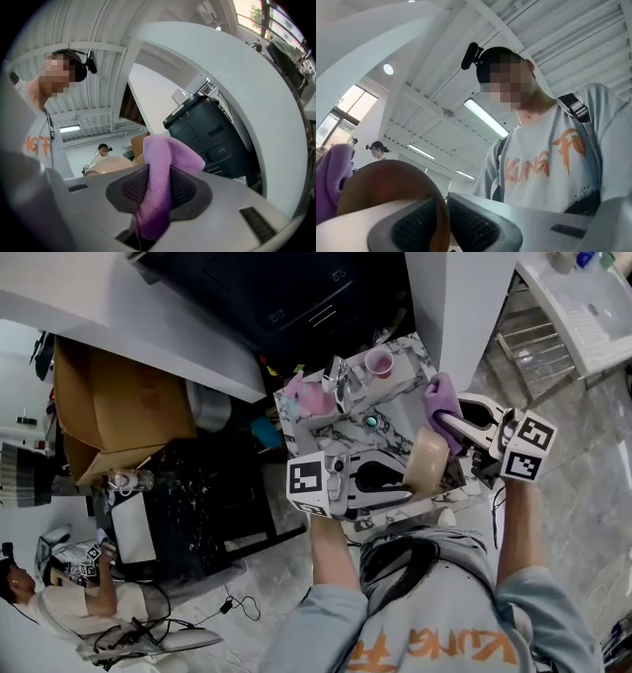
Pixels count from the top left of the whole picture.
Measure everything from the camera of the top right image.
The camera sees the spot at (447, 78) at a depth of 78.5 in.
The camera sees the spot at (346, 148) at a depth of 3.6 in.
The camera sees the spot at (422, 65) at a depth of 71.3 in.
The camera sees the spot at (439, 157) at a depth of 163.6 in.
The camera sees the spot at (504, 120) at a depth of 104.1 in.
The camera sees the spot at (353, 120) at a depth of 125.2 in.
